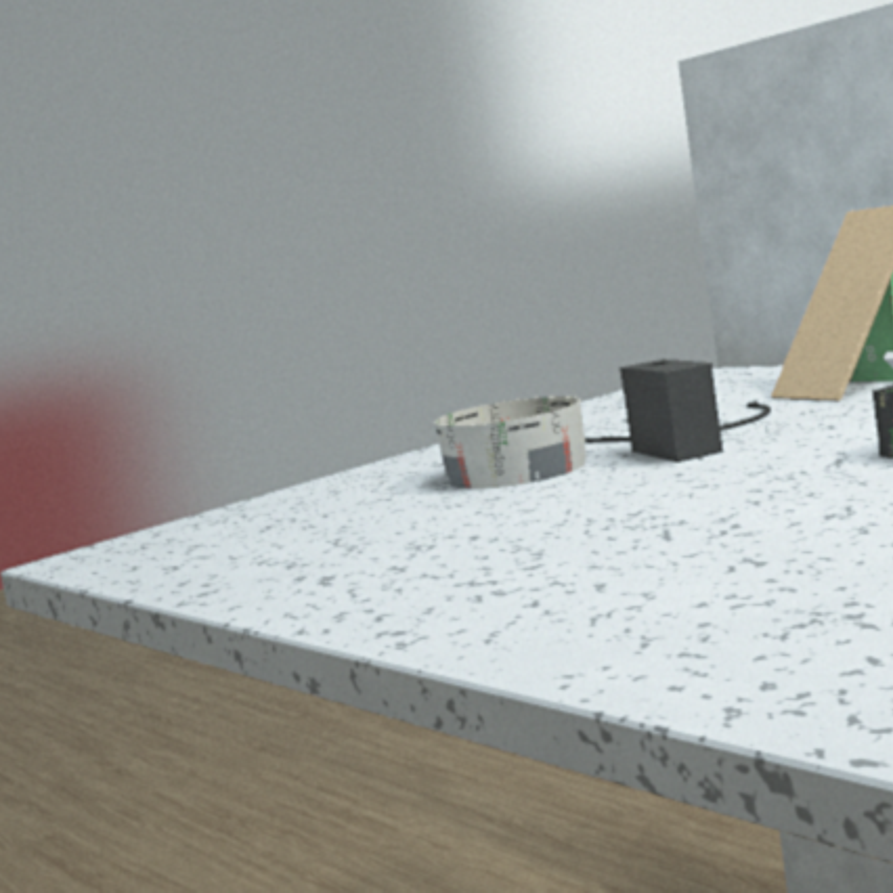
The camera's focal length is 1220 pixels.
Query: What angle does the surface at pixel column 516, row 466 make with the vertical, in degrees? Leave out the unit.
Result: 5
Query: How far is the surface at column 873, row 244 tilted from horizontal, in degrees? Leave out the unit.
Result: 51
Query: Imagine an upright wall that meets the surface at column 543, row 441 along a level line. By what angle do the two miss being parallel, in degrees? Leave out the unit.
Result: 2
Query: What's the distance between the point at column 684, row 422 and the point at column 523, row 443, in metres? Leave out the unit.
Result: 0.13
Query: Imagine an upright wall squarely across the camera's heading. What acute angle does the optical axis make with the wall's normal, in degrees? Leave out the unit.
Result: 9
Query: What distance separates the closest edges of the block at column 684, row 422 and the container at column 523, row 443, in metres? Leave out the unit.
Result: 0.04
